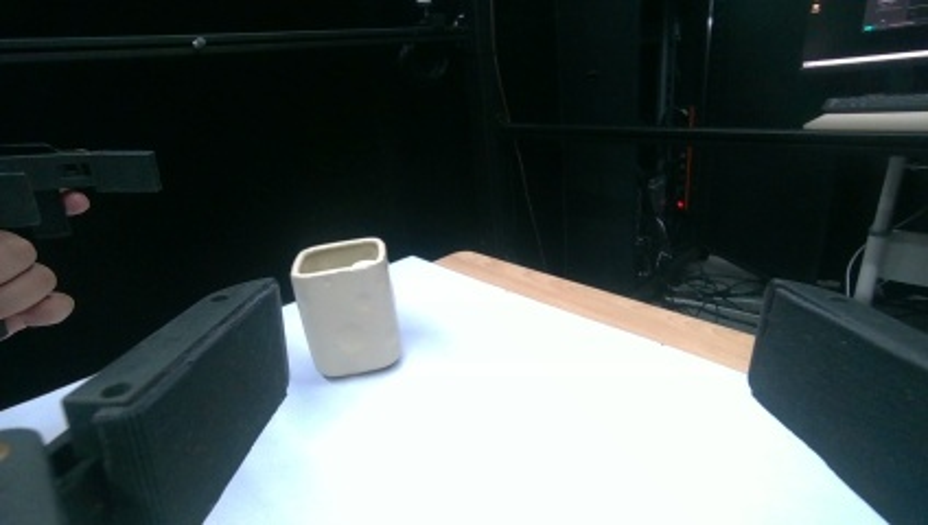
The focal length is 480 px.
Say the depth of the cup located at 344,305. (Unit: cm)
41.4 cm

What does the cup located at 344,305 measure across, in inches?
3.2 in

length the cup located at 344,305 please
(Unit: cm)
13.4 cm

